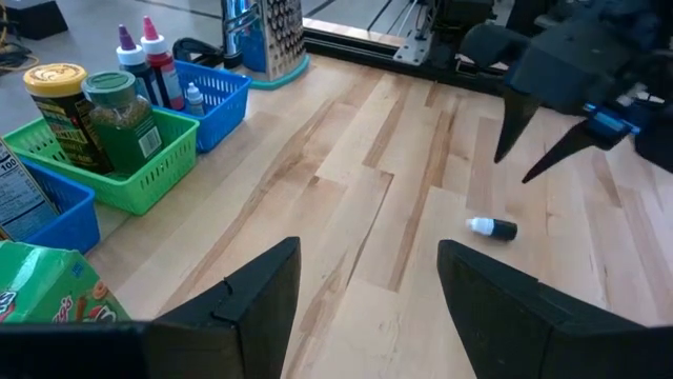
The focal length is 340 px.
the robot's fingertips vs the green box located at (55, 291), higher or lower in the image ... higher
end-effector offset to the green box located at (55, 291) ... 14.4 centimeters to the left, 4.2 centimeters down, 3.6 centimeters forward
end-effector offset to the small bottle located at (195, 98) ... 20.0 centimeters to the left, 2.0 centimeters up, 36.2 centimeters forward
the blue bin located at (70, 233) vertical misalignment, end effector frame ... 7.0 centimeters down
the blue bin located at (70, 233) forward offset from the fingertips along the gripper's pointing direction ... 15.1 centimeters
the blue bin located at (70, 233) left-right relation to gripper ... left
